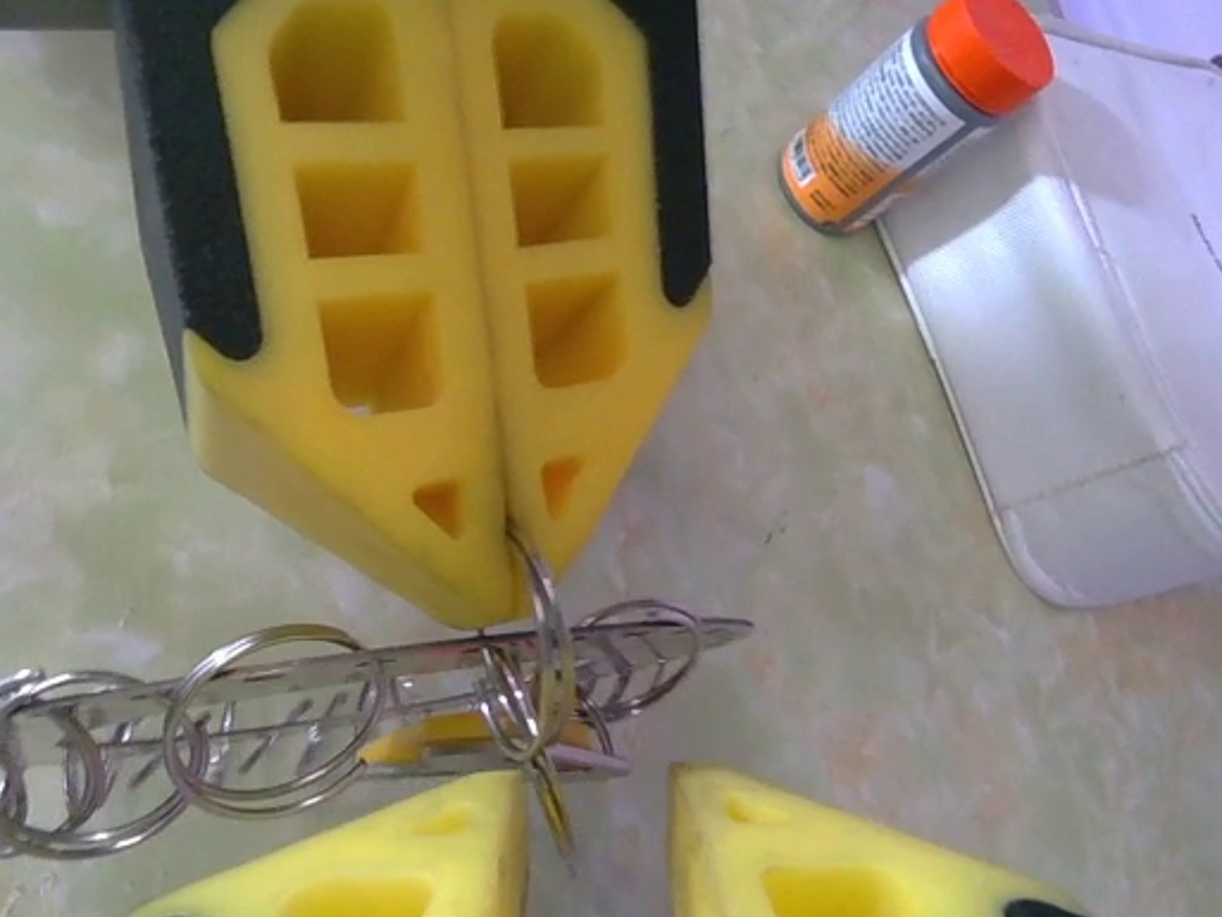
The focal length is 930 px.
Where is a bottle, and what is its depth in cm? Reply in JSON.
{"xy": [973, 63], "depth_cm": 34.4}
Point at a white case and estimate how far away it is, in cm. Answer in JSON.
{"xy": [1115, 267], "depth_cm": 37.0}
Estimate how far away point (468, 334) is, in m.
0.084
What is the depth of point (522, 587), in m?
0.091
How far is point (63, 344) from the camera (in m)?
0.249
